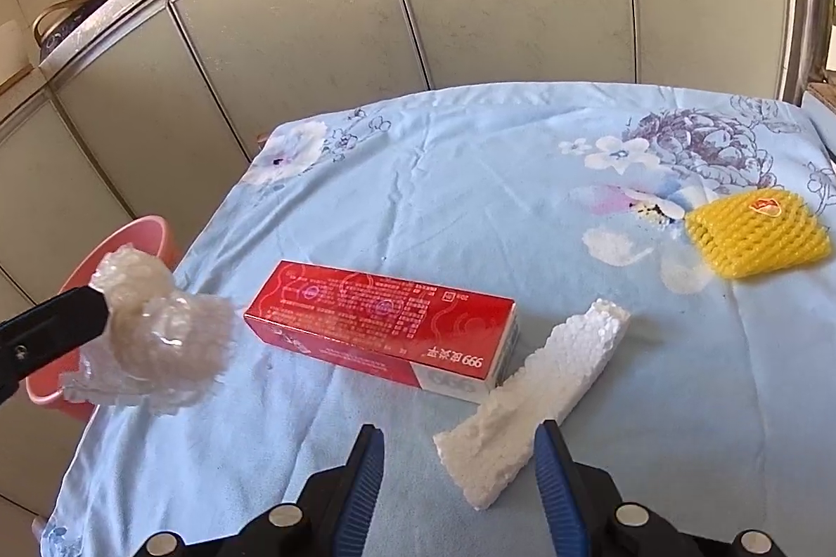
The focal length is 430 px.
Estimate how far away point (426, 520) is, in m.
0.15
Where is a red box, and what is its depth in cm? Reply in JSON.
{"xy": [387, 327], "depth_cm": 18.7}
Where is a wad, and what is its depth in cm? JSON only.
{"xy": [165, 338], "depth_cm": 10.6}
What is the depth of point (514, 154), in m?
0.28
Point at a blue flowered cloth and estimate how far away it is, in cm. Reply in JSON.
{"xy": [703, 422], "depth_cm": 15.4}
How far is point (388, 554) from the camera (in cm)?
14.9
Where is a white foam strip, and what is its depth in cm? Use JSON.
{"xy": [527, 408], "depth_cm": 16.3}
